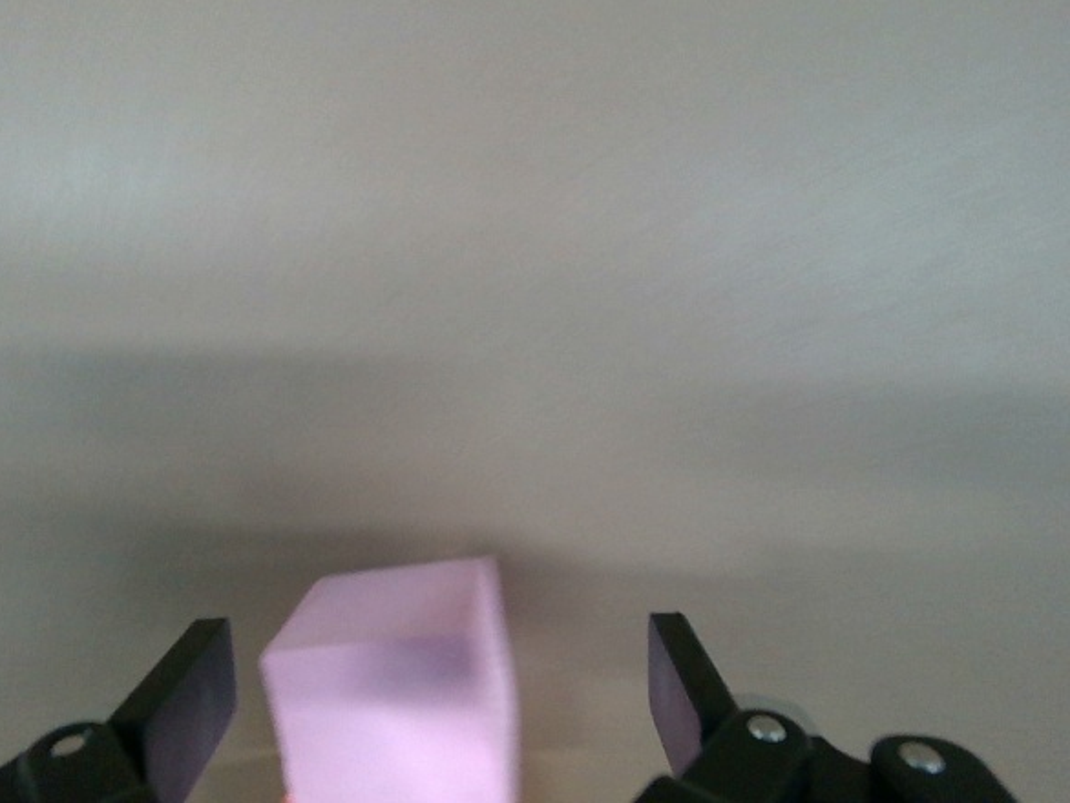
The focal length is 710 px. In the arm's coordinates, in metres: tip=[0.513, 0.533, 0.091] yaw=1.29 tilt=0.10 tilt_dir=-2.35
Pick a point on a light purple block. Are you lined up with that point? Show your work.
Light purple block: at (389, 687)
Going straight down, the gripper lands at: (451, 601)
Gap right in the image ≈ -0.014 m
Gap up in the image ≈ -0.017 m
Image right, in the arm's axes = (cos(yaw), sin(yaw)) = (cos(1.29), sin(1.29)) = (0.277, 0.961)
Image up, in the arm's axes = (-sin(yaw), cos(yaw)) = (-0.961, 0.277)
Move = gap right * image right + gap up * image up = -0.014 * (0.277, 0.961) + (-0.017) * (-0.961, 0.277) = (0.012, -0.018) m
Goal = tip + move = (0.513, 0.533) + (0.012, -0.018) = (0.525, 0.515) m
Length of the move = sqrt(0.012^2 + (-0.018)^2) = 0.022 m
Lined up (within 0.02 m)? 0.022 >= 0.02, so no
